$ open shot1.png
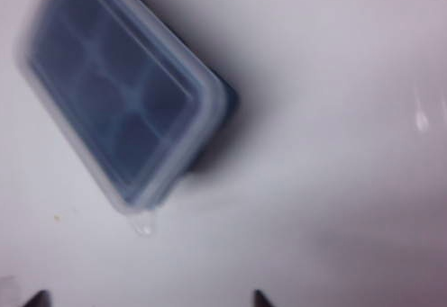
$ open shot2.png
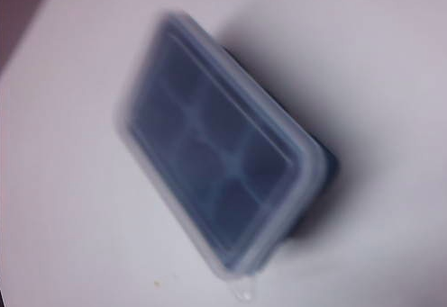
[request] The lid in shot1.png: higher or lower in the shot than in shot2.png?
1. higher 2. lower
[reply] 1. higher
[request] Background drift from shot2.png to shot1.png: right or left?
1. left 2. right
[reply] 1. left
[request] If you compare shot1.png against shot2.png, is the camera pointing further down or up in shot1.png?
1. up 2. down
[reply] 2. down
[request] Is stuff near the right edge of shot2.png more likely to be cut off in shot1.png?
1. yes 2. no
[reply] 2. no
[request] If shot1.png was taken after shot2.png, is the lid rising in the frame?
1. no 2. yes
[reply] 2. yes
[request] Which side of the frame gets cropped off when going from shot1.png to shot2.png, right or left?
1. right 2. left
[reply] 1. right
